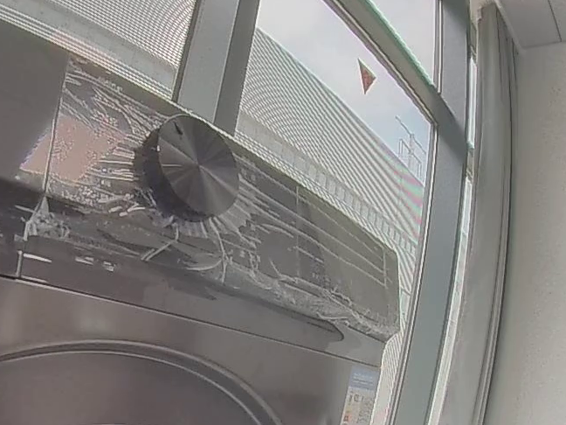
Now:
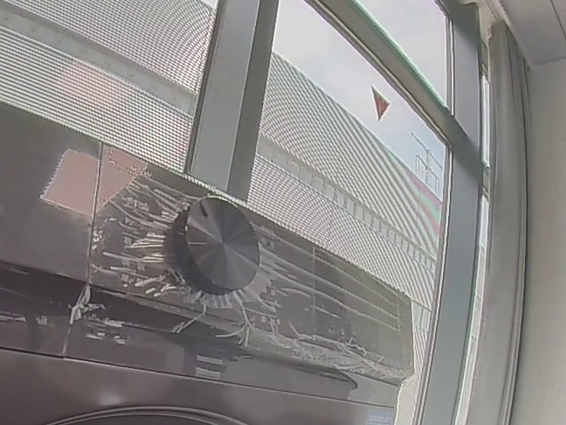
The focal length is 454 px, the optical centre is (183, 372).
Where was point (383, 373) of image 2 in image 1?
[368, 327]
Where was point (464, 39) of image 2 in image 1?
[453, 20]
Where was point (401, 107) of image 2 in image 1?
[387, 83]
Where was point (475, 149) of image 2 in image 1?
[461, 130]
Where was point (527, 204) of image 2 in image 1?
[510, 188]
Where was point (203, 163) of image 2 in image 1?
hidden
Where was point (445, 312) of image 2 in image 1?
[425, 295]
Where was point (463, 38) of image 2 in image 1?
[452, 18]
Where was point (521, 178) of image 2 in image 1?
[505, 163]
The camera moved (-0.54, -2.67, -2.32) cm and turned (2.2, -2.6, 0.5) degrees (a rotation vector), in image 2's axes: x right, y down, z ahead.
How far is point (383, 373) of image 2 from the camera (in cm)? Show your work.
Same point in image 1: (368, 327)
Lens distortion: too large to triangulate
Estimated depth ≈ 40.5 cm
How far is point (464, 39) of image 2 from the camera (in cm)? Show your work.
Same point in image 1: (453, 20)
Lens distortion: too large to triangulate
Estimated depth ≈ 186.4 cm
